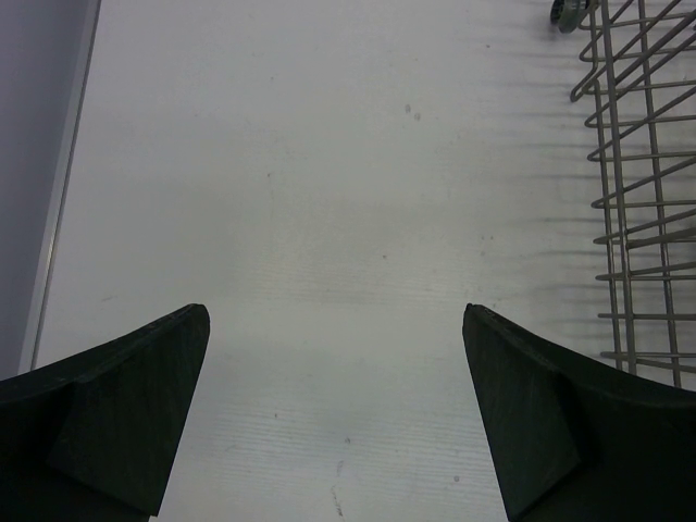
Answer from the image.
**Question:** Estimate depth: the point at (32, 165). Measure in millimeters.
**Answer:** 380 mm

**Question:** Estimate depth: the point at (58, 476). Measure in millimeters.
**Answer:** 74 mm

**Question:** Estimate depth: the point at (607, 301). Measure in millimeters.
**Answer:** 355 mm

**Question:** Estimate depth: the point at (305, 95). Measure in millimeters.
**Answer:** 382 mm

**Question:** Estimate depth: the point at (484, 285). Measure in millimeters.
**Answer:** 357 mm

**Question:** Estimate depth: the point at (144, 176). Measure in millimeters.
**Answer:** 373 mm

